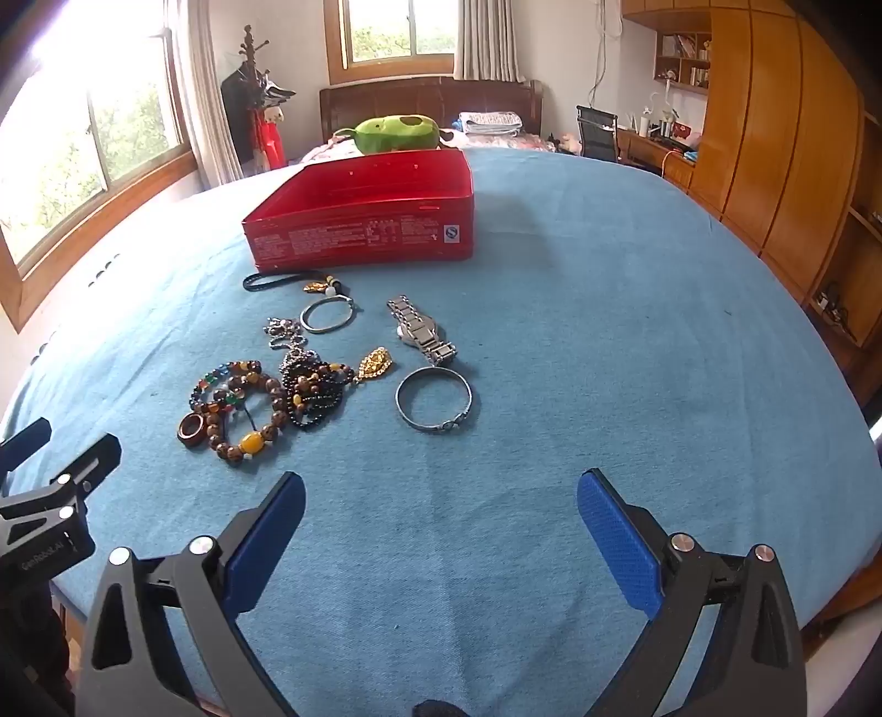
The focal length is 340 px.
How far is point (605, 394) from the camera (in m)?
0.215
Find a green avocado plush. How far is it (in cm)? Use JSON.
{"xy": [393, 133], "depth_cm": 56.4}
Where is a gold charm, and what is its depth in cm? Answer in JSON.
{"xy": [375, 364], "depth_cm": 23.3}
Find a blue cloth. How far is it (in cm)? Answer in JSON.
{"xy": [620, 335], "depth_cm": 25.8}
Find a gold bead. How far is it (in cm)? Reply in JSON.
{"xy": [252, 444], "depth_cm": 18.5}
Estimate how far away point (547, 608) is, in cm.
13.1
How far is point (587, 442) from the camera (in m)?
0.192
